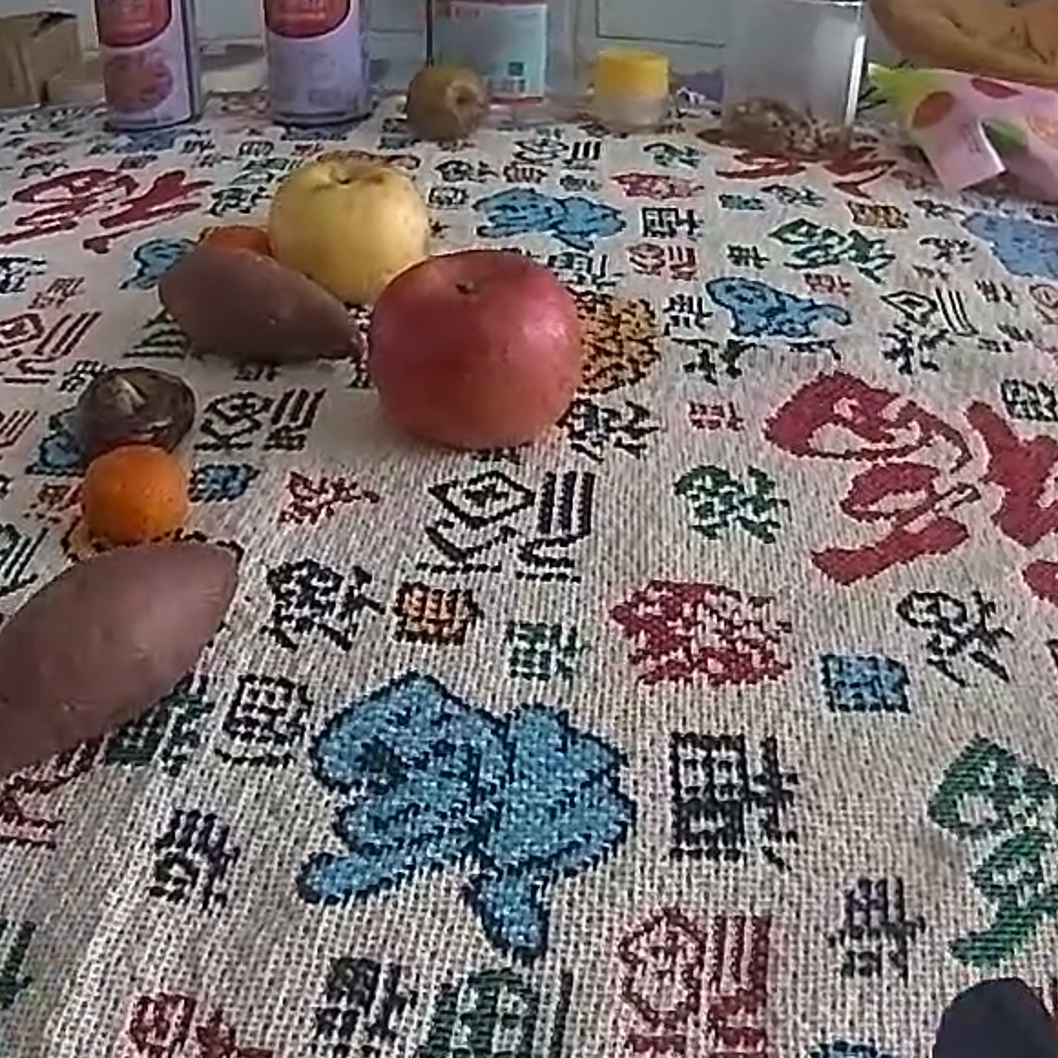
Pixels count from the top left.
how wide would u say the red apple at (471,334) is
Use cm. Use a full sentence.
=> A gripper closing on the red apple at (471,334) needs an opening of about 7 centimeters.
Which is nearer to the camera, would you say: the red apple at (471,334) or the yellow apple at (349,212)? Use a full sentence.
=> Looking at the red apple at (471,334) and the yellow apple at (349,212), what sits nearer the lens is the red apple.
